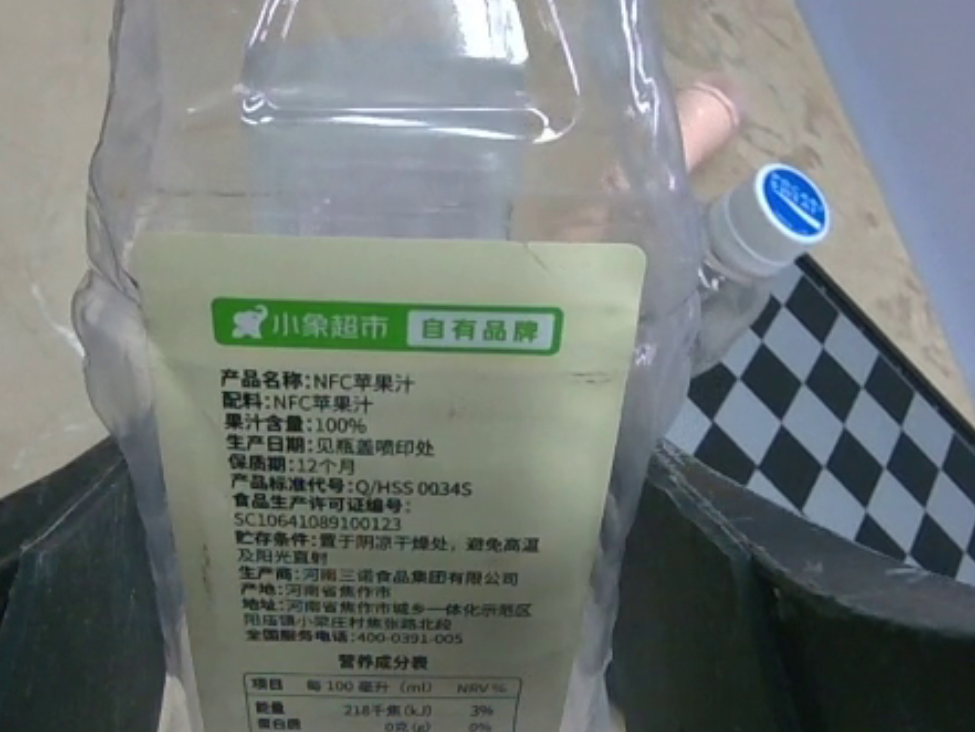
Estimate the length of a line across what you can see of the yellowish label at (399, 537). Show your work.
Actual size ≈ 5.2 cm
Edges: (176, 532), (596, 542)
Size in the image = √((596 - 176)² + (542 - 532)²) = 420 px
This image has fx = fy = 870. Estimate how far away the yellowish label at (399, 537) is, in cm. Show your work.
Distance = focal length · actual size / size in the image = 870 · 5.2 / 420 = 10.8 cm
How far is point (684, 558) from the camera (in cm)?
9.5
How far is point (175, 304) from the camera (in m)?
0.094
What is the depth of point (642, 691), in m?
0.111
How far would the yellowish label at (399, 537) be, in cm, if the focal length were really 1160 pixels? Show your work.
Distance = focal length · actual size / size in the image = 1160 · 5.2 / 420 = 14.4 cm
